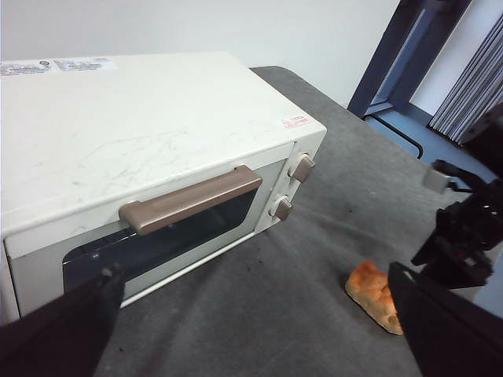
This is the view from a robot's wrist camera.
[request] When the bread at (367, 288) and the handle at (147, 216) are slid together sideways, which edge of the handle at (147, 216) makes contact, left or right?
[reply] Right
[request] Should a rope on the bread at (367, 288) be pulled leftwards to centre it in the frame?
[reply] Yes
[request] If a depth cutoff kept only the closer of the bread at (367, 288) and the handle at (147, 216), would the bread at (367, 288) be kept?
[reply] No
